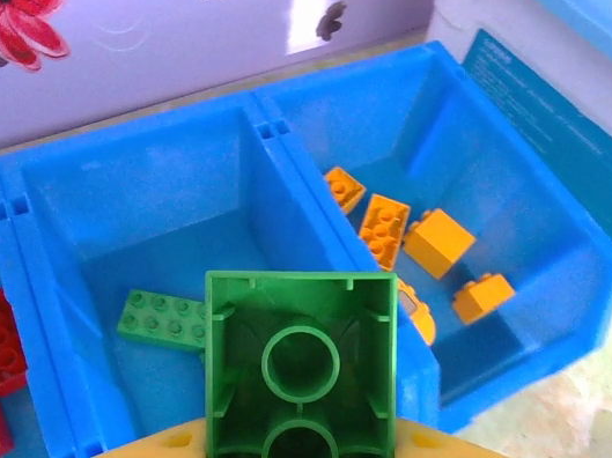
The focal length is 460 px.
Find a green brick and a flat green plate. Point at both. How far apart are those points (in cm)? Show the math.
Green brick: pixel (300, 389), depth ≈ 8.0 cm
Flat green plate: pixel (161, 319), depth ≈ 30.7 cm
Difference across the image ≈ 9.1 cm
Depth difference = 30.7 − 8.0 = 22.7 cm
Straight-line distance = √(difference across the image² + depth difference²) = √(9.1² + 22.7²) = 24.5 cm
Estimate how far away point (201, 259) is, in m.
0.352
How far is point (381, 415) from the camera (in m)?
0.075
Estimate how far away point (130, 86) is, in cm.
41.0
